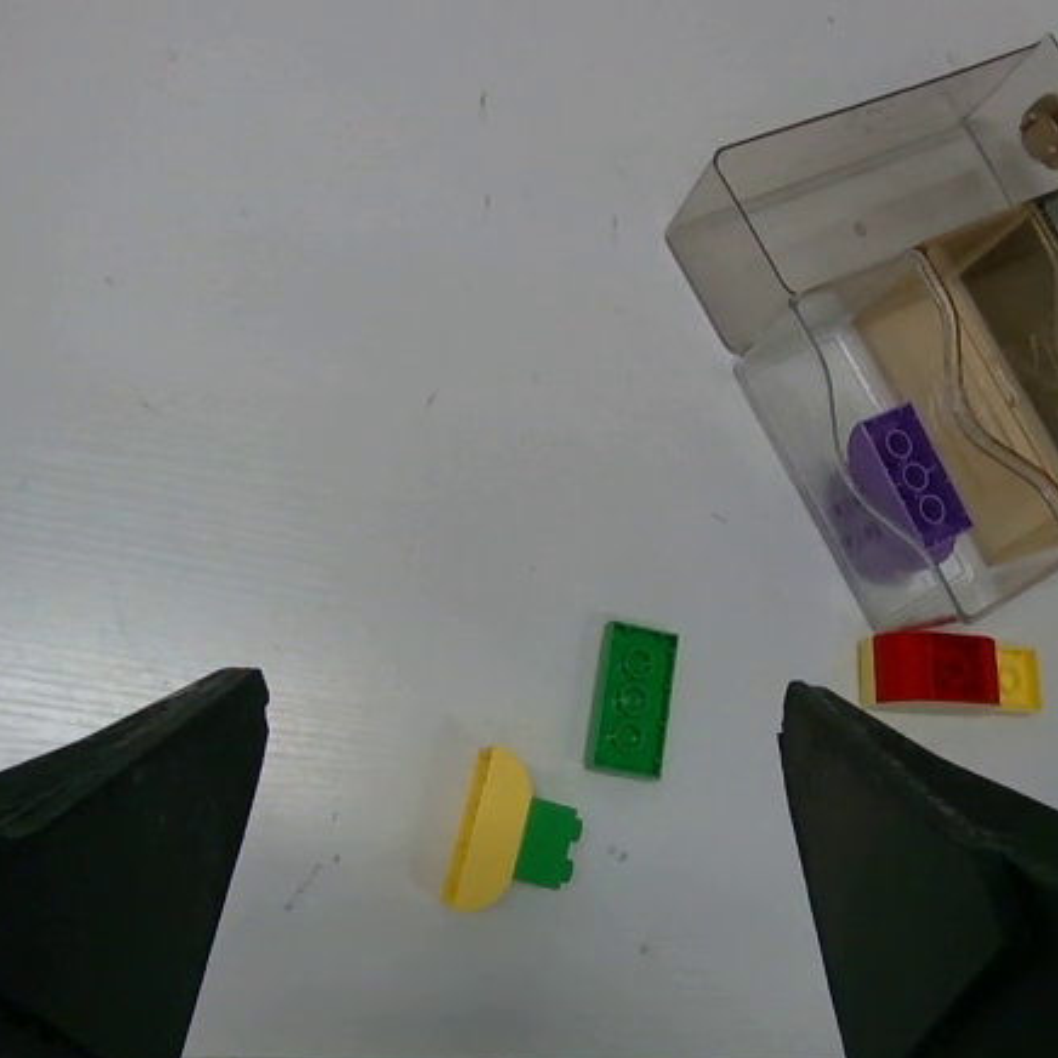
The distance between the camera and the red-and-yellow brick seen at (945, 668) comes out to 42.9 cm.
The longest visible dimension of the green brick seen at (629, 695) is 6.4 cm.
The range from the camera to the green brick seen at (629, 695) is 41.1 cm.
